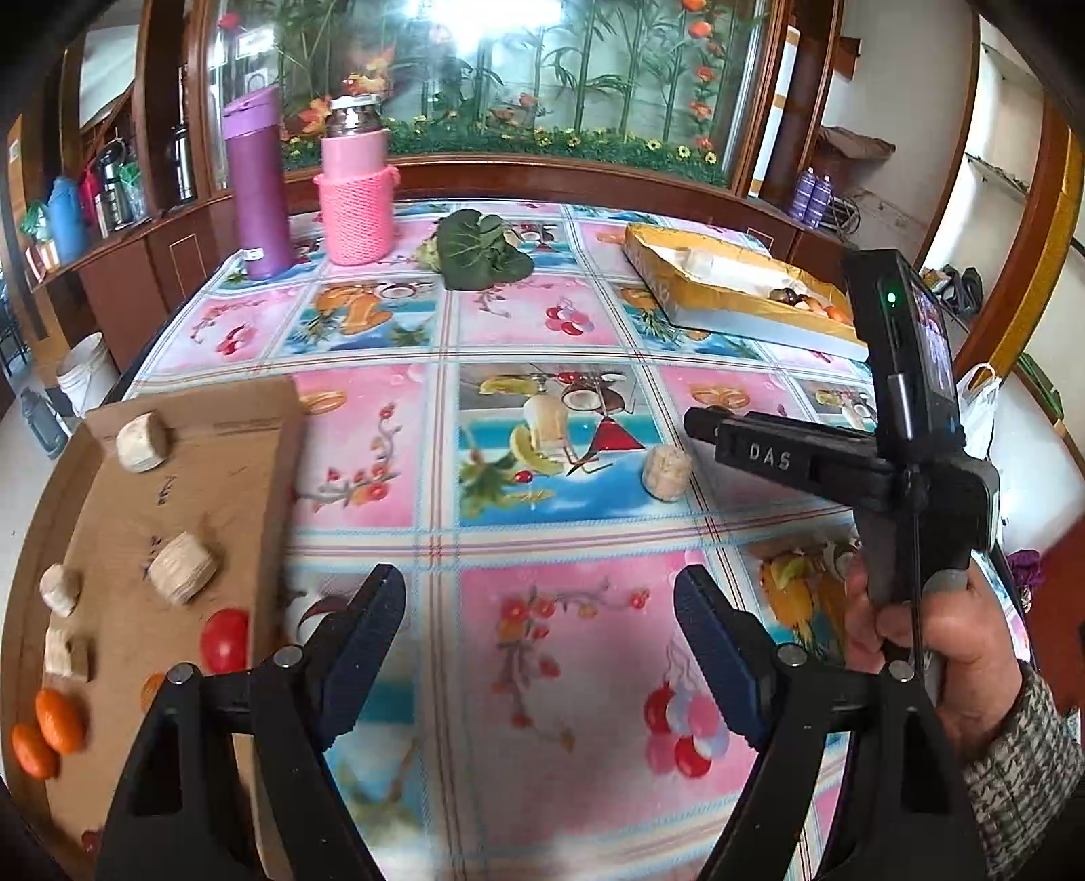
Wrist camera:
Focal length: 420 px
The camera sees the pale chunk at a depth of 21 centimeters.
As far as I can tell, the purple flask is 29 centimeters from the camera.
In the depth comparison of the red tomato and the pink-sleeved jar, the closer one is the red tomato.
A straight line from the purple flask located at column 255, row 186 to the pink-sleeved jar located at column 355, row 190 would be 12 centimeters long.
